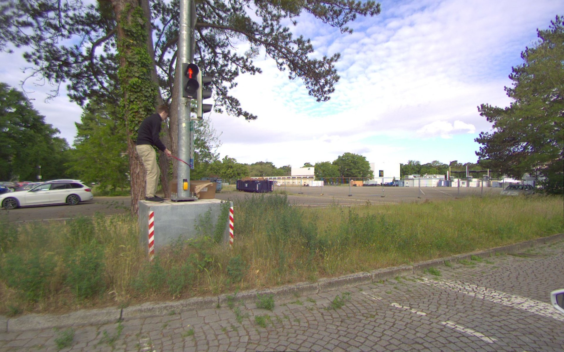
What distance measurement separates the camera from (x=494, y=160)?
31.1 m

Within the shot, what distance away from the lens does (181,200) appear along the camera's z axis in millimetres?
5358

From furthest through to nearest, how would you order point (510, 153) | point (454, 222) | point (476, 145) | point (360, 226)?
1. point (476, 145)
2. point (510, 153)
3. point (454, 222)
4. point (360, 226)

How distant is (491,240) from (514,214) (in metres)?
3.49

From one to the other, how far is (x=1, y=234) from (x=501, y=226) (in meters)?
11.4

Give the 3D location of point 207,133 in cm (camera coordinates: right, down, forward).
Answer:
(-861, -483, 3232)

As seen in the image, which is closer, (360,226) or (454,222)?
(360,226)

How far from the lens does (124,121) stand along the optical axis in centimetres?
749

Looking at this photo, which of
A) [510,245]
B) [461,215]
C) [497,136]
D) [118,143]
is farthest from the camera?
[497,136]

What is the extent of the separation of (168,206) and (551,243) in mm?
9879

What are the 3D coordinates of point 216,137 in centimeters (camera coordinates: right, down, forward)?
(-746, -430, 3188)

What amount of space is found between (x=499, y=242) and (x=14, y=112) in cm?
10480

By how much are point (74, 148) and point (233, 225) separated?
27685 mm

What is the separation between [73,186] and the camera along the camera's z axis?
17.8 m

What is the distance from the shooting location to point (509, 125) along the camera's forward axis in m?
27.0

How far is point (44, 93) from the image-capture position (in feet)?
36.7

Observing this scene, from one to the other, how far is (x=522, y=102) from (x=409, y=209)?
849 inches

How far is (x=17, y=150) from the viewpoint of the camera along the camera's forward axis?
78133mm

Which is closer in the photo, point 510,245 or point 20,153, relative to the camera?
point 510,245

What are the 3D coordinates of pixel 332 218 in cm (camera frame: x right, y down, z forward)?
(146, 118, 878)

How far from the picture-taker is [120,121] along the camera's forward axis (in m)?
7.76

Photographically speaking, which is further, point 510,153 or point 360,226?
point 510,153

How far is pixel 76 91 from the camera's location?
12402mm
